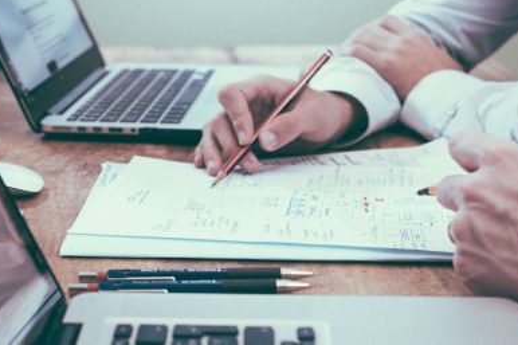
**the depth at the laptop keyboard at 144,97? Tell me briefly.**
Approximately 903 mm.

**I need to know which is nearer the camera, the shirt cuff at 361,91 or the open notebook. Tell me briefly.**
Should be the open notebook.

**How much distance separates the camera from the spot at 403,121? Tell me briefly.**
871 mm, roughly.

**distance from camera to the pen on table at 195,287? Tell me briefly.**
Its depth is about 585 mm.

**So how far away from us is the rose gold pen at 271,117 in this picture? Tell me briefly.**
It's 760 mm away.

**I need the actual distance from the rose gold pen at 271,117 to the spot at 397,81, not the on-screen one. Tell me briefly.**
Roughly 189 mm.

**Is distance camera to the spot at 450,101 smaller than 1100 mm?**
Yes

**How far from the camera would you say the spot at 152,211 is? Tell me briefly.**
About 673 mm from the camera.

